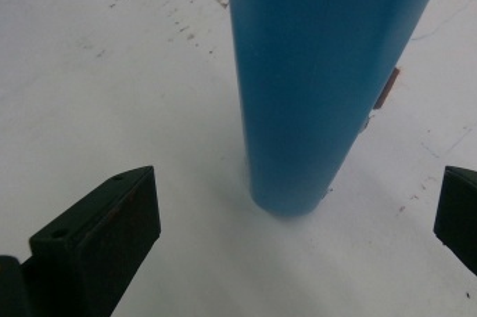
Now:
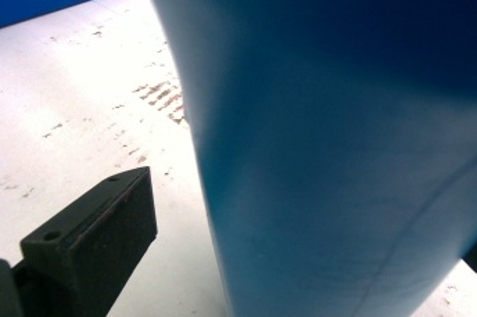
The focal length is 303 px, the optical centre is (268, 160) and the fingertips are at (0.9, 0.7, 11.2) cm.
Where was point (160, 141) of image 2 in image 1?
[207, 23]
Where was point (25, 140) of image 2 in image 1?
[96, 8]
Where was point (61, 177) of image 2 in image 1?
[125, 44]
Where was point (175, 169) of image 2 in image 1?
[218, 49]
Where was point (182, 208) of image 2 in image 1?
[221, 82]
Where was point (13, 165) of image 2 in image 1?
[88, 28]
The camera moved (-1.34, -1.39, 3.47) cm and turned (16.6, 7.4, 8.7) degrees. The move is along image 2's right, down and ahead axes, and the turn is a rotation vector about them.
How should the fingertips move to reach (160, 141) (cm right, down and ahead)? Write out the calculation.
Same point in image 1: (207, 23)
Lens distortion: small, but there's too little parallax to triangulate reliably
Depth ≈ 21.7 cm
Right of the camera = (x - centre x) * depth / focal length = (160 - 268) * 21.7 / 303 = -7.7 cm
Down from the camera = (y - centre y) * depth / focal length = (141 - 160) * 21.7 / 303 = -1.4 cm
Offset = (right, down, depth) - fingertips = (-7.7, -1.4, 21.7) - (0.9, 0.7, 11.2) = (-8.6, -2.1, 10.5) cm
Is that point where the fingertips would close? no
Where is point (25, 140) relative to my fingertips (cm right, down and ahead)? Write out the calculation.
Same point in image 1: (96, 8)
Lens distortion: small
With the camera's turn undone = (96, 8) rotated by (-16.6, -7.4, -8.7) degrees = (43, 127)
Disparity in x = 43 - 25 = 18 px
Pixels from centre = 43 - 268 = -225 px
Depth = (focal length * move right - pixels from centre * move ahead) / disparity = (303 * (-1.34) - (-225) * 3.47) / 18 = (-406.02 - (-780.75)) / 18 = 374.73 / 18 = 20.8 cm
Right of the camera ≈ -16.9 cm
Down from the camera ≈ -1.4 cm
Offset = (right, down, depth) - fingertips = (-16.9, -1.4, 20.8) - (0.9, 0.7, 11.2) = (-17.8, -2.1, 9.6) cm
Is that point where the fingertips would close? no
